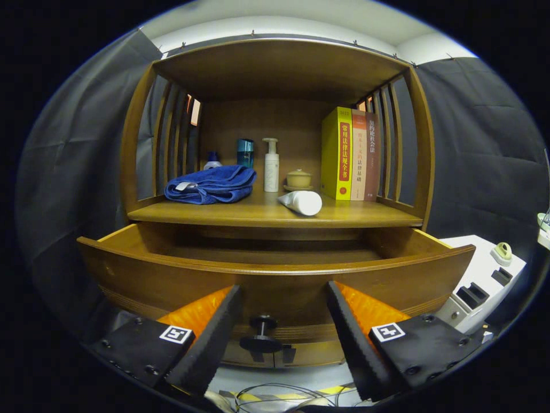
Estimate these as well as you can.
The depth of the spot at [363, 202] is 42.5 cm.
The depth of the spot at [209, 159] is 57.4 cm.
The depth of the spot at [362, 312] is 8.7 cm.
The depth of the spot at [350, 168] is 43.8 cm.
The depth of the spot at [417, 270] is 13.8 cm.
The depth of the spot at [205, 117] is 57.5 cm.
